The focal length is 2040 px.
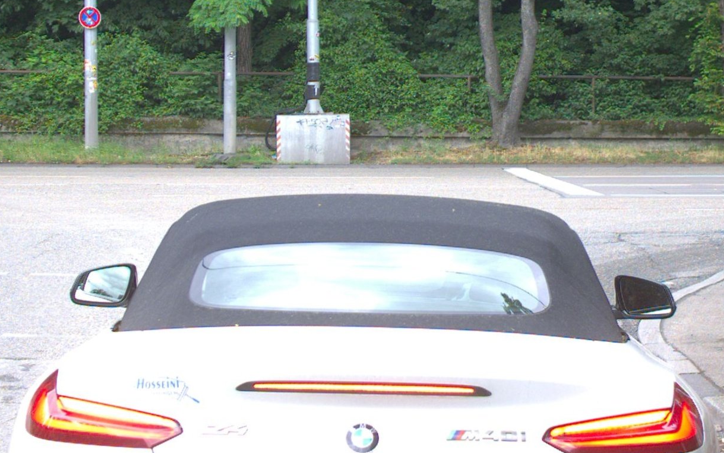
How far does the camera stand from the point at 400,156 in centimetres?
4014

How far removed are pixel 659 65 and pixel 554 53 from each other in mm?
2148

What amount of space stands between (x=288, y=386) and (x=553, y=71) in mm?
36690

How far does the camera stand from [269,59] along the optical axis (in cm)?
4218

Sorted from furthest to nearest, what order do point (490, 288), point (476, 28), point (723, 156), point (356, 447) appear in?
point (476, 28), point (723, 156), point (490, 288), point (356, 447)

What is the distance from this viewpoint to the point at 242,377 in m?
4.91

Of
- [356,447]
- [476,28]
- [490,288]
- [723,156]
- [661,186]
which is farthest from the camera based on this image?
[476,28]

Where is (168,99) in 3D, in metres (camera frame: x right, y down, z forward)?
(-3.93, -2.56, 41.46)

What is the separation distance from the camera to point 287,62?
42.3m

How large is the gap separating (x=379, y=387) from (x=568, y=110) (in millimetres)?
36835

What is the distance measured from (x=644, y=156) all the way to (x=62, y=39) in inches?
480

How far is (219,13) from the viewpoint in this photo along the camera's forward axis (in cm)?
3972

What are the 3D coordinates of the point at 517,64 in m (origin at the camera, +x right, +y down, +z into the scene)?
(3.09, -3.21, 40.49)

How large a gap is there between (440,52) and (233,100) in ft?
16.7

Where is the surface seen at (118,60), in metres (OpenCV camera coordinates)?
(-4.91, -3.32, 41.07)

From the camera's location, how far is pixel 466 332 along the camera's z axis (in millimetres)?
5201

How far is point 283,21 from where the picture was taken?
4378cm

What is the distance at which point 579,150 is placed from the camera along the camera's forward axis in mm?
39846

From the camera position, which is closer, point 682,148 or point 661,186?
point 661,186

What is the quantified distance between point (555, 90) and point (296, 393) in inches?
1449

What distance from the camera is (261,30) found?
4181 cm

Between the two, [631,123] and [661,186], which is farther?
[631,123]

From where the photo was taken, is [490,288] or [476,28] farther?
[476,28]
